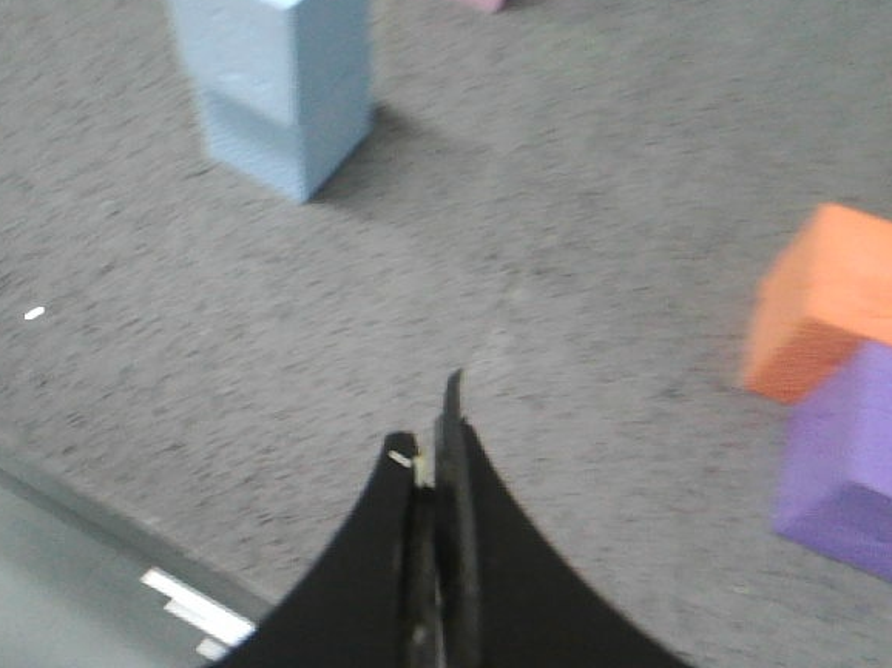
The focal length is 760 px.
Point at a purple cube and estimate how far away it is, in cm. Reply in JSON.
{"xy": [846, 505], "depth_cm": 26.6}
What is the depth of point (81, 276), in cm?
34.3
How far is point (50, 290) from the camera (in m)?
0.337
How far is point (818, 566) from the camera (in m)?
0.294
